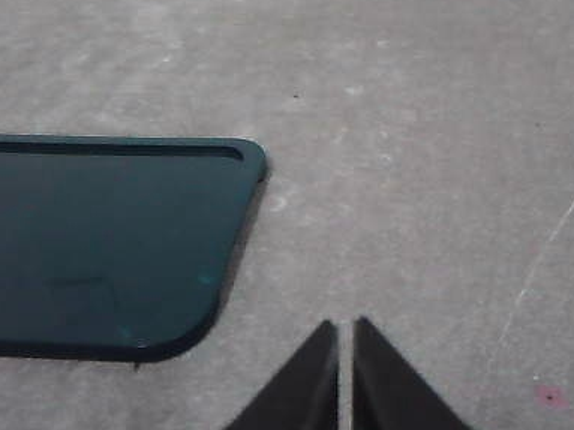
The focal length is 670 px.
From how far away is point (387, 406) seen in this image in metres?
0.089

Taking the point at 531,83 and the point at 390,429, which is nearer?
the point at 390,429

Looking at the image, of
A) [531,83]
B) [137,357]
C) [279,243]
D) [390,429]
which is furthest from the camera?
[531,83]

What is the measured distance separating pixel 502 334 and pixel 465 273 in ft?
0.129

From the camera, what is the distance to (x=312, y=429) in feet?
0.291

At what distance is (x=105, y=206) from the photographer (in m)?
0.363

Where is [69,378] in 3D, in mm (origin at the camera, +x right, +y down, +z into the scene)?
(-84, 63, 275)

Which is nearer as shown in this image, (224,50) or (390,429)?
(390,429)

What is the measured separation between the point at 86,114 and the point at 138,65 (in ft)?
0.264

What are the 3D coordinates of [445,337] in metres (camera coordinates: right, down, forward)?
(0.065, 0.050, 0.273)

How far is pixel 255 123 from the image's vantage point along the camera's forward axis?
43.0 cm

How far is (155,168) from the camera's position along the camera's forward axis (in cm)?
39.0

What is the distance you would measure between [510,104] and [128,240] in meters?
0.255

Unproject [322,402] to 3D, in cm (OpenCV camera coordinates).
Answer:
(0.5, 2.6, 9.5)

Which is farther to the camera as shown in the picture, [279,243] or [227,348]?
[279,243]

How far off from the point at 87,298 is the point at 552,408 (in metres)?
0.195

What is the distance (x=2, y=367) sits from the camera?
283 millimetres

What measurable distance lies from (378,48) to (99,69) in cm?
21.1

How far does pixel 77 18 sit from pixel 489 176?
16.19 inches

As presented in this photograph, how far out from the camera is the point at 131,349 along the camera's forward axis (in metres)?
0.276

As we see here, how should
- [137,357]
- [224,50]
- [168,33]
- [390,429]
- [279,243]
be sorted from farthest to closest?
1. [168,33]
2. [224,50]
3. [279,243]
4. [137,357]
5. [390,429]

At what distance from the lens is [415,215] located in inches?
13.40

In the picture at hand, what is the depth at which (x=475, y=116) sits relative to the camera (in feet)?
1.373
